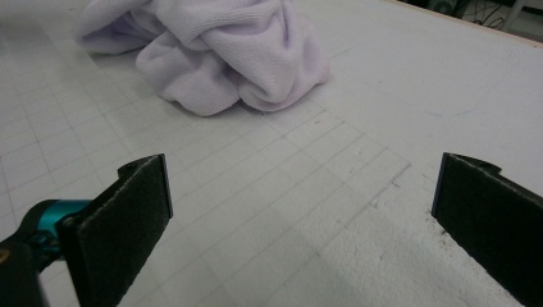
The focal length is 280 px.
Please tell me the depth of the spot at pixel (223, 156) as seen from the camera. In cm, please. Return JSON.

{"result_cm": 19.5}

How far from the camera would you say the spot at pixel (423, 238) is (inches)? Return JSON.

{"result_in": 6.0}

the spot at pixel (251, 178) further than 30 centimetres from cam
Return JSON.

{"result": false}

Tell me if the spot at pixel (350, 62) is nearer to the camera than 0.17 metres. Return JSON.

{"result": false}

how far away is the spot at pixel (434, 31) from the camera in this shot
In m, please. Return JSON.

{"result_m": 0.340}

